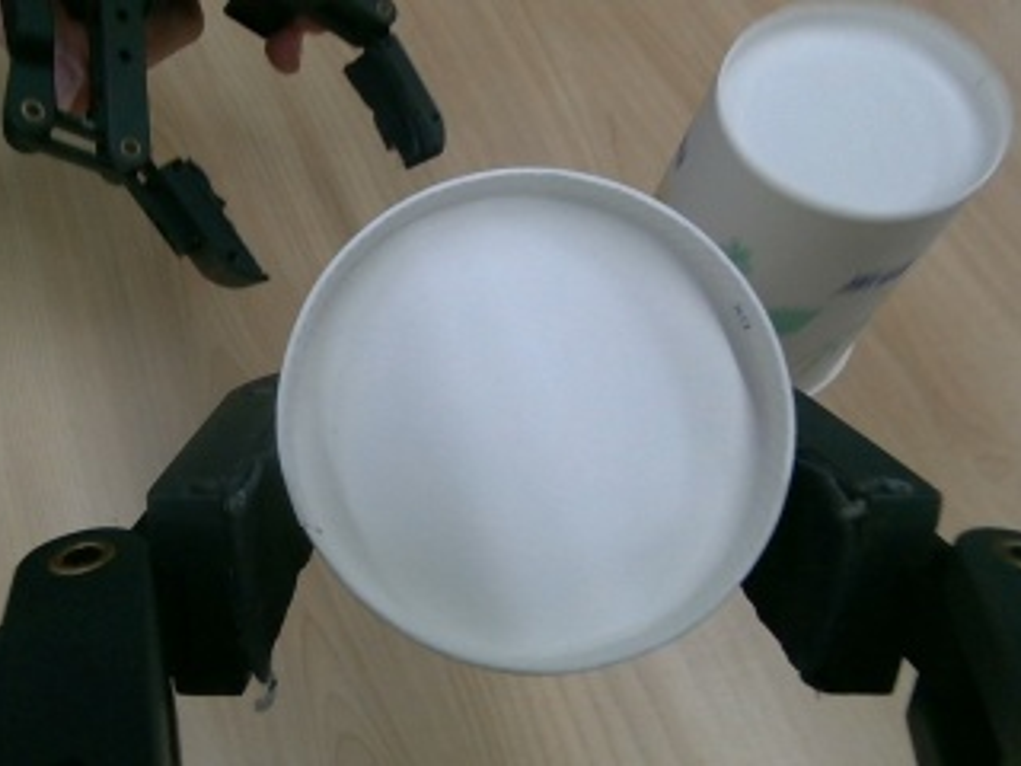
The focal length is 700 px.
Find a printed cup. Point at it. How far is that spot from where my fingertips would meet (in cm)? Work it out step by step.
Where the fingertips would meet: pixel (506, 422), depth ≈ 11.2 cm
Printed cup: pixel (863, 145), depth ≈ 14.6 cm
Forward = object depth - fingertip depth = 14.6 - 11.2 = 3.4 cm
Right of the fingertips ≈ 7.9 cm
Down from the fingertips ≈ -5.7 cm
Total distance = sqrt(forward^2 + right^2 + down^2) = sqrt(3.4^2 + 7.9^2 + (-5.7)^2) = 10.3 cm
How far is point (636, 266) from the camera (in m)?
0.081
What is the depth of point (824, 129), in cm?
14.8
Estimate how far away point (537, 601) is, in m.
0.074
